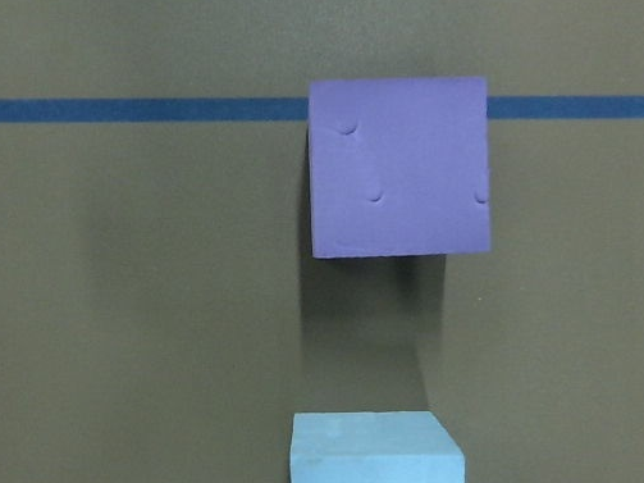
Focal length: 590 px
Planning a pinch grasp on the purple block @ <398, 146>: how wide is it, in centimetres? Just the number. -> 6.1
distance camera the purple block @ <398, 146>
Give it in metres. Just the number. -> 0.203
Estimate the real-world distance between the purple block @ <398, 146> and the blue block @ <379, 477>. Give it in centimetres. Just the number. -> 11.5
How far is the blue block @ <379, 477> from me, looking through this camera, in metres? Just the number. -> 0.206
